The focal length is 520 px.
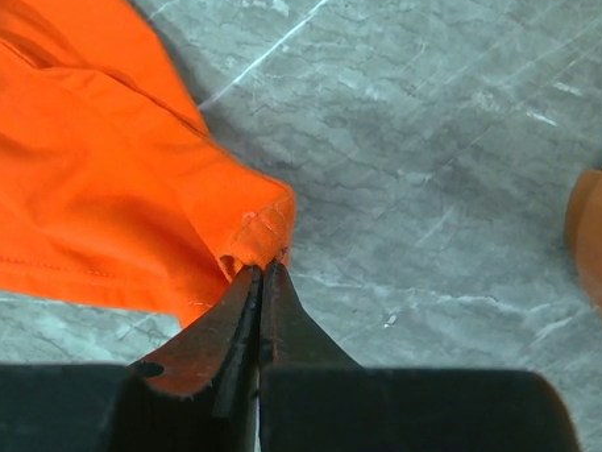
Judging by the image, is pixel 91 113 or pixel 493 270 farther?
pixel 493 270

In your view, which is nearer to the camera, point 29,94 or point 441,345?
point 29,94

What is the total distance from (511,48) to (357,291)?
144 mm

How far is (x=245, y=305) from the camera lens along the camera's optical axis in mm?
109

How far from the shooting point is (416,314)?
294 millimetres

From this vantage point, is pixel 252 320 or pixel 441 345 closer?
pixel 252 320

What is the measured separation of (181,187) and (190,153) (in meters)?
0.018

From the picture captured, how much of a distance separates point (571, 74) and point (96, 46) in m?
0.222

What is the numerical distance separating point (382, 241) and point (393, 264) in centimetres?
1.5

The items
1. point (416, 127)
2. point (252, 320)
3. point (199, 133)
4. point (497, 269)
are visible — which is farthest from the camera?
point (497, 269)

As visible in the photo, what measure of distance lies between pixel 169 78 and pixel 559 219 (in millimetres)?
209

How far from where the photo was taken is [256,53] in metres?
0.239

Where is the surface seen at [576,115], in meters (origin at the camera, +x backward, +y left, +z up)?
(-0.254, -0.134, 0.054)

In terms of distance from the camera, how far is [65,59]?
9.11 inches

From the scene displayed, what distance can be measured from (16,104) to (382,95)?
17.3 cm

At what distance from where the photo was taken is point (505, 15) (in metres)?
0.236

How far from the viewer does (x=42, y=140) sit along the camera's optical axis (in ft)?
0.786

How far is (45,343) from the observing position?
29.6cm

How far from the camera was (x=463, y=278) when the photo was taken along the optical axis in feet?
0.939

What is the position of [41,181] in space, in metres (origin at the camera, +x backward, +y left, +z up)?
(-0.241, 0.123, 0.021)

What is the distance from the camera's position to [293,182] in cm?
26.3

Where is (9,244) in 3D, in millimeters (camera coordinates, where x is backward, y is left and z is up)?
(-261, 150, -10)

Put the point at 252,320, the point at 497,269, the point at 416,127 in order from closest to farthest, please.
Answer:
the point at 252,320
the point at 416,127
the point at 497,269
